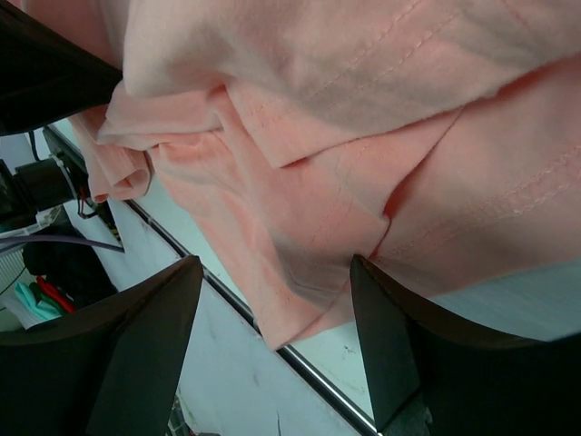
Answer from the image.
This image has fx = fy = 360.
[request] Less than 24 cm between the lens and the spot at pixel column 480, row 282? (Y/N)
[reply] Y
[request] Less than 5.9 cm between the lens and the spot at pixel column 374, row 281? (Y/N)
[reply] N
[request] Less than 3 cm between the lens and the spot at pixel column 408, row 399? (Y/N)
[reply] N
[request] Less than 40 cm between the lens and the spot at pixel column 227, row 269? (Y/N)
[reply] Y
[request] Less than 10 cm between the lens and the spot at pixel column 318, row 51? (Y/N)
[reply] Y
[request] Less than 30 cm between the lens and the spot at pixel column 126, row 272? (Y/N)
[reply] N
